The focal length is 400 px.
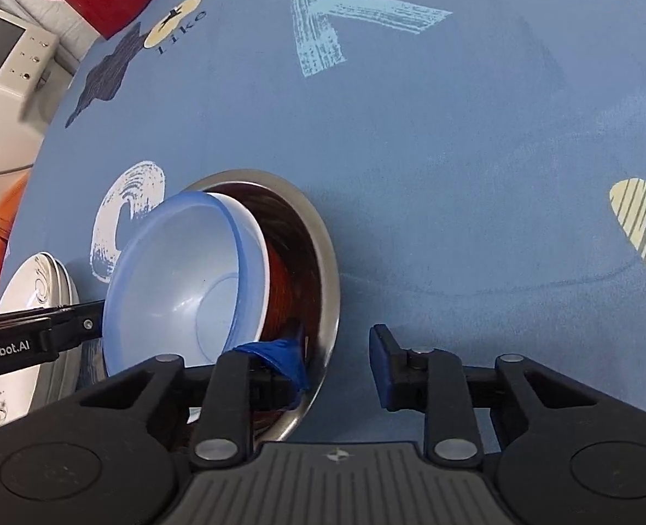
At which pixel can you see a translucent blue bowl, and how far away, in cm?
(181,278), 18.2 cm

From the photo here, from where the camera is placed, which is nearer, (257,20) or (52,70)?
(257,20)

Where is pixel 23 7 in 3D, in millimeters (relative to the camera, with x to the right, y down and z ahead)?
(-689, -550, 595)

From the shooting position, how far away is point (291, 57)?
29.5cm

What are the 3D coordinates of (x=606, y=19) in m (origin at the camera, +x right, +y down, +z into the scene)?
(0.177, -0.148, 0.175)

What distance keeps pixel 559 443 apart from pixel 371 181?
17.8 centimetres

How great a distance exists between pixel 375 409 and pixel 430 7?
10.41 inches

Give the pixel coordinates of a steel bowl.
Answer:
[324, 257]

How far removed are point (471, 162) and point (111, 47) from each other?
27.58 inches

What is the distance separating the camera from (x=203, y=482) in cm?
5.1

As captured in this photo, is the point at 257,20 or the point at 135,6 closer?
the point at 257,20

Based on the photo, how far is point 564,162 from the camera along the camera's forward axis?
167 millimetres

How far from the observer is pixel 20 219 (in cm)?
48.6

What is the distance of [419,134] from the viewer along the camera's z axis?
0.21m

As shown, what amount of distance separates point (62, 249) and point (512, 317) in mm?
414

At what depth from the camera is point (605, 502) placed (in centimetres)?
3.9

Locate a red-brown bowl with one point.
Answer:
(285, 278)

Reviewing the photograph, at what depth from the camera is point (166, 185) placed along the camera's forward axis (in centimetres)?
30.7

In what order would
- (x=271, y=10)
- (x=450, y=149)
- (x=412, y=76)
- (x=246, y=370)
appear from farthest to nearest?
(x=271, y=10) → (x=412, y=76) → (x=450, y=149) → (x=246, y=370)

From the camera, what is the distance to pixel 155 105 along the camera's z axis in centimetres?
37.8
